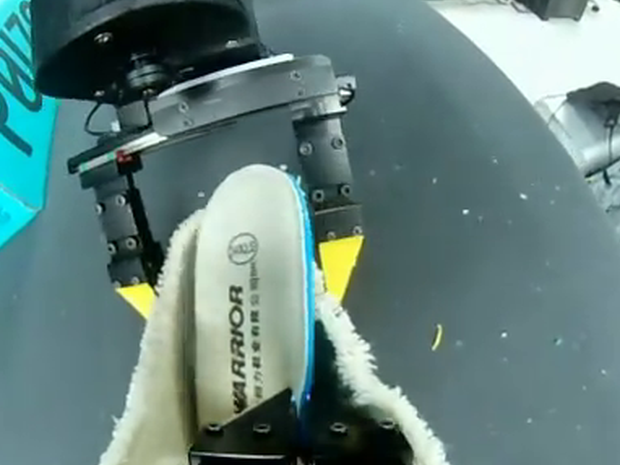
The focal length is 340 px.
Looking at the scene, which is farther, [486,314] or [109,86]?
[486,314]

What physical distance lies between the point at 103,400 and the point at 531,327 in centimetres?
25.6

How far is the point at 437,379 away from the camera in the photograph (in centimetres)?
15.0

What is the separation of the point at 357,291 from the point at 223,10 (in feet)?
0.461

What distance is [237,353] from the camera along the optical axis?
0.114 meters

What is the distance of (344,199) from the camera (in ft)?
0.465

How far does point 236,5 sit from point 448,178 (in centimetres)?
15.5

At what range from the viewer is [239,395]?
4.30 inches

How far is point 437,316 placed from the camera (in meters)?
0.162

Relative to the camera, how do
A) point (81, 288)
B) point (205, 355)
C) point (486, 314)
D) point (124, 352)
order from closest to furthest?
1. point (205, 355)
2. point (486, 314)
3. point (124, 352)
4. point (81, 288)

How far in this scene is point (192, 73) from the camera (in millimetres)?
112

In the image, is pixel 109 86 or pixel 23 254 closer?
pixel 109 86

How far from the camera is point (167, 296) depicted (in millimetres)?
121

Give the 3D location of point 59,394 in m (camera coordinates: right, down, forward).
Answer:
(-0.176, 0.108, 0.173)

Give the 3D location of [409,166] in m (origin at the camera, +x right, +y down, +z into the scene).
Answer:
(0.059, -0.040, 0.198)

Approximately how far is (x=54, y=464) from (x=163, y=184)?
0.223m

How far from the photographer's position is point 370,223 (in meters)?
0.187

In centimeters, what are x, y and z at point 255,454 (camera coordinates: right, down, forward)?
(-1.2, 5.0, 6.6)

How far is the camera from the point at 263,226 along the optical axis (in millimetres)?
123

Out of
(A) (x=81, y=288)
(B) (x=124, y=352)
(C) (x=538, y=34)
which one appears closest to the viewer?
(B) (x=124, y=352)

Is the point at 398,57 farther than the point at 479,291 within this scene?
Yes

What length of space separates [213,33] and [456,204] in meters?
0.154

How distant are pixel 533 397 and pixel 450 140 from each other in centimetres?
15.9
